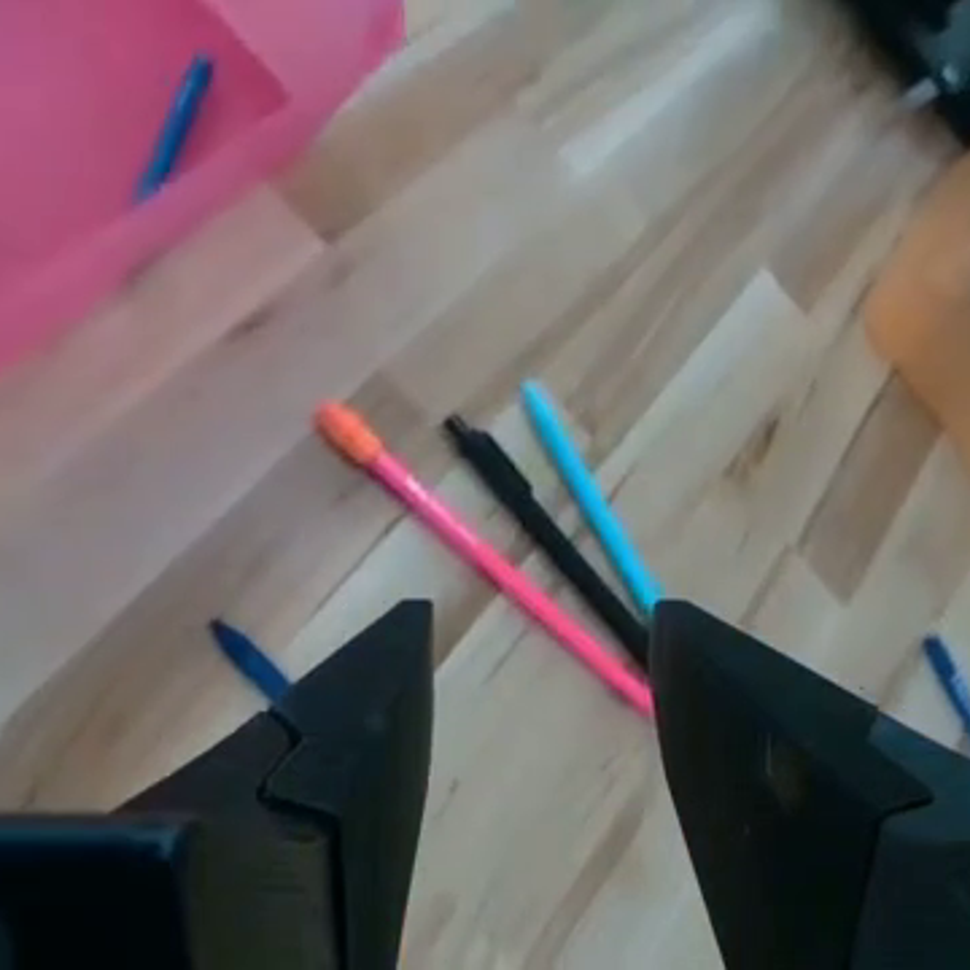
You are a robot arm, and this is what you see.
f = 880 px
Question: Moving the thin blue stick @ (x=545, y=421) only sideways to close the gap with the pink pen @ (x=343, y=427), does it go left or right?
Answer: left

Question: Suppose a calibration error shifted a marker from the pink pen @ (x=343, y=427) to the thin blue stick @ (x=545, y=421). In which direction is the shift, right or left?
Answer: right

